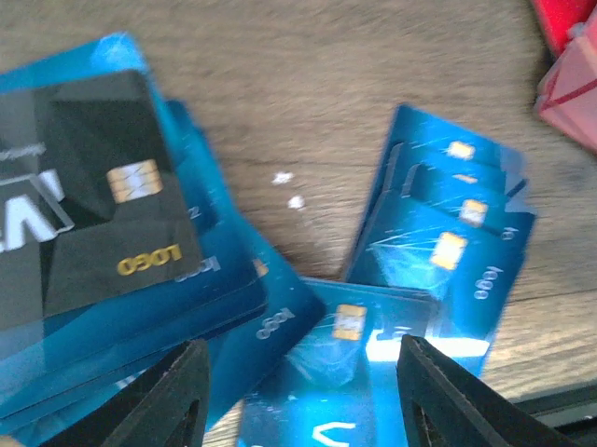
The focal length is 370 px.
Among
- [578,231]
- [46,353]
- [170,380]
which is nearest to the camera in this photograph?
[170,380]

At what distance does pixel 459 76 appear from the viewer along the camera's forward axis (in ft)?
0.386

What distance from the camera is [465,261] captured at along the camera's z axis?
0.122 m

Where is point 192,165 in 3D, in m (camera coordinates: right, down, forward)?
(-0.029, -0.016, 0.096)

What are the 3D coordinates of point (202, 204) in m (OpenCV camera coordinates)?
(-0.027, -0.006, 0.098)

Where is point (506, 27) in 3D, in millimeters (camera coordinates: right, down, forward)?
(67, -66, 119)

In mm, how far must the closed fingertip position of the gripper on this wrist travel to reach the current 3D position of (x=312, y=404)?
30

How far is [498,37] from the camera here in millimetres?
119

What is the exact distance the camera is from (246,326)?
4.18 inches

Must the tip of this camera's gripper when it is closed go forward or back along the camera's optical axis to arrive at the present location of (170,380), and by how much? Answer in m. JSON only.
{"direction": "back", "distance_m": 0.026}

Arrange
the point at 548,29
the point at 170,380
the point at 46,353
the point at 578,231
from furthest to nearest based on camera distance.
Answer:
the point at 578,231
the point at 548,29
the point at 46,353
the point at 170,380

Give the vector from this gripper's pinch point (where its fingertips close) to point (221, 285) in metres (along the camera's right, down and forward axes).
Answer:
(-0.023, -0.018, 0.006)

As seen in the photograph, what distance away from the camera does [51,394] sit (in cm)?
9.4

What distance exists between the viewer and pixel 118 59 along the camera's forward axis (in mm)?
89

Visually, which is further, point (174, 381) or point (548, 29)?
point (548, 29)

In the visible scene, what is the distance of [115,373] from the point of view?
9.7 centimetres

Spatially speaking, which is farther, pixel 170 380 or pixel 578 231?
pixel 578 231

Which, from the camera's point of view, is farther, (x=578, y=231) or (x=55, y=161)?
(x=578, y=231)

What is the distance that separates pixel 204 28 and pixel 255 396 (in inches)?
4.22

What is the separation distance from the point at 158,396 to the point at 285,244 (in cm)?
5.7

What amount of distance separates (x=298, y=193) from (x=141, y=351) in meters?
0.062

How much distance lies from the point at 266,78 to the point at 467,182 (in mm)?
73

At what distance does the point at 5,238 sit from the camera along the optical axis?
0.088 meters

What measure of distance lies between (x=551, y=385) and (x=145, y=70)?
0.187m

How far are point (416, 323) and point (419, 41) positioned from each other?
3.52 inches

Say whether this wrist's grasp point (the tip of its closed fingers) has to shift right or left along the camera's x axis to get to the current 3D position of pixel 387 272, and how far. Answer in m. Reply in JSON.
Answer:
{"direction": "right", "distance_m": 0.027}

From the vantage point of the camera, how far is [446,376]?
0.069m
